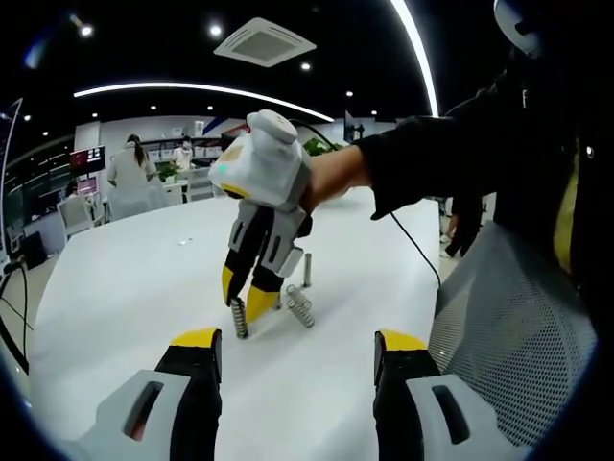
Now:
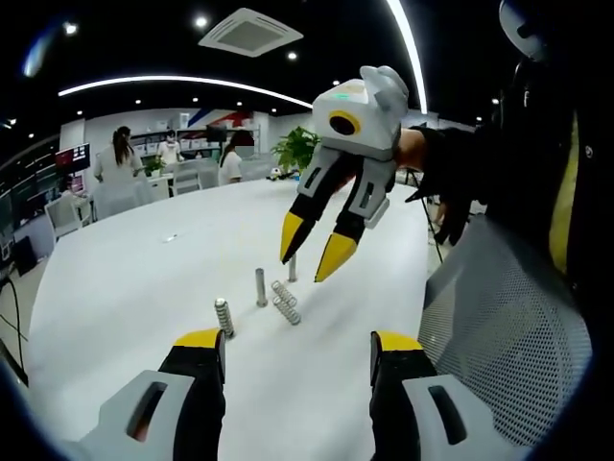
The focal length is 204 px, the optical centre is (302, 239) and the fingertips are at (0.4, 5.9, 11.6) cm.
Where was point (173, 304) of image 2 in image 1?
[184, 305]
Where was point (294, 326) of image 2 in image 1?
[307, 329]
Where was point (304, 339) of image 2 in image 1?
[317, 341]
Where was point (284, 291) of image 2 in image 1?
[299, 295]
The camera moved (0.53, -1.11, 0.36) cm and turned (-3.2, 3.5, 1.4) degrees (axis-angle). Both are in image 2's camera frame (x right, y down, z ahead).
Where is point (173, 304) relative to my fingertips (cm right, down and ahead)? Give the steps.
Match in image 1: (184, 305)
Lens distortion: too large to triangulate
Depth by eye ≈ 25.4 cm
Right of the camera ≈ -19.8 cm
Down from the camera ≈ 10.1 cm
Offset = (right, down, depth) - fingertips = (-19.8, 10.1, 25.4) - (0.4, 5.9, 11.6) = (-20.2, 4.2, 13.8) cm
Between the fingers? no
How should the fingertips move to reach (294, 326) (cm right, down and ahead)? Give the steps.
Match in image 1: (307, 329)
Lens distortion: small
With the camera's turn undone = (307, 329) rotated by (3.2, -3.5, -1.4) degrees = (297, 316)
Shift in y = 316 - 326 = -10 px
Pixels from centre = 316 - 239 = 77 px
Depth = (focal length * move down - pixels from centre * move ahead) / shift = (204 * (-1.11) - 77 * 0.36) / (-10) = (-226.44 - 27.72) / (-10) = -254.16 / (-10) = 25.4 cm
Right of the camera ≈ -1.1 cm
Down from the camera ≈ 11.7 cm
Offset = (right, down, depth) - fingertips = (-1.1, 11.7, 25.4) - (0.4, 5.9, 11.6) = (-1.5, 5.8, 13.8) cm
Between the fingers? no
